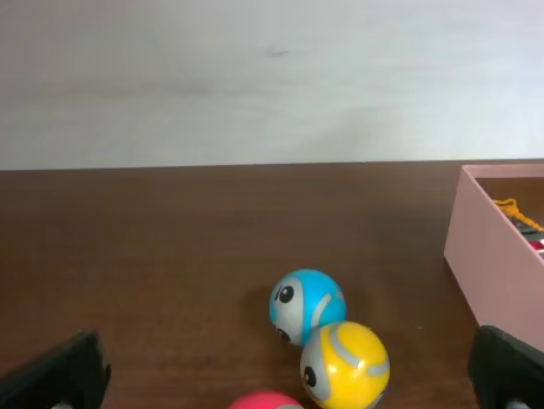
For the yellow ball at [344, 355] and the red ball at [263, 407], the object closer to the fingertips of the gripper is the red ball.
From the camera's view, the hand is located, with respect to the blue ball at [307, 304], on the left.
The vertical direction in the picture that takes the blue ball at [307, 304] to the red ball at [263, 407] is down.
